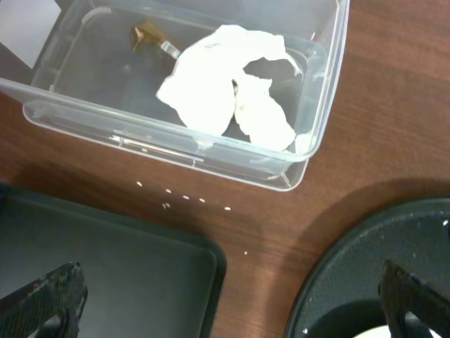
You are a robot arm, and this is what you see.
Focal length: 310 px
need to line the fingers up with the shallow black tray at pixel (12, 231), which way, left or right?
Left

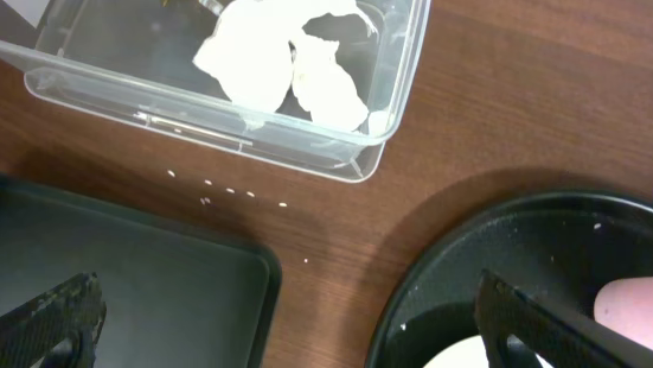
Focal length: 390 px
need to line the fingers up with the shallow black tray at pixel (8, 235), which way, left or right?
Left

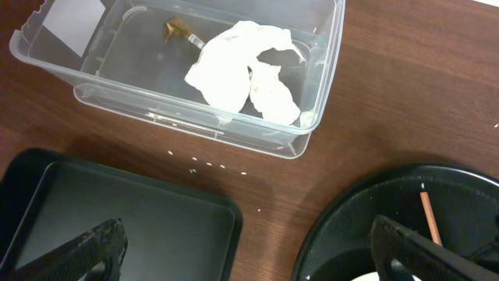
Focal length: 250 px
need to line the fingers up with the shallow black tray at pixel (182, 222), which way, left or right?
Left

